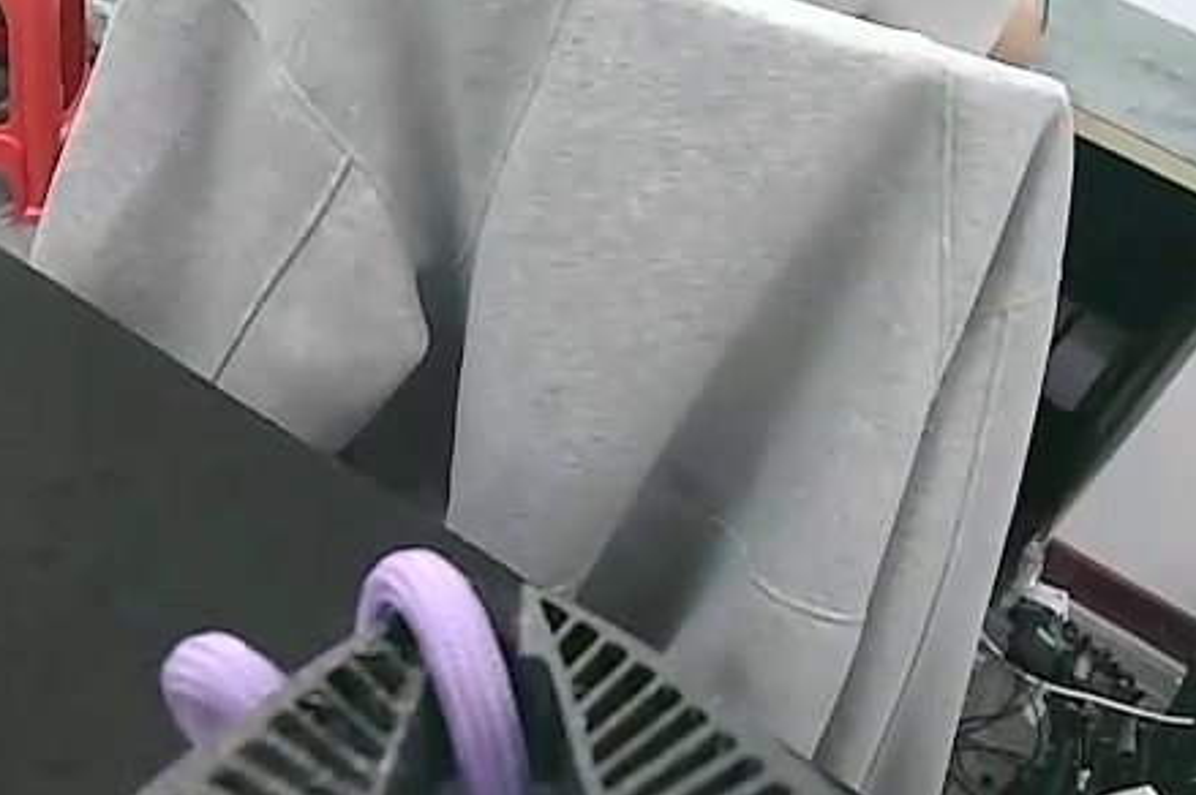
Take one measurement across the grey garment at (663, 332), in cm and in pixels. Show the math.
Real size ≈ 57.5 cm
Endpoints: (84, 115), (1017, 465)
Apparent size = √((1017 - 84)² + (465 - 115)²) = 996 px
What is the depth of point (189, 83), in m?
0.659
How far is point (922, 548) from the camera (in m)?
0.748
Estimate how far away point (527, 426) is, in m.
0.718
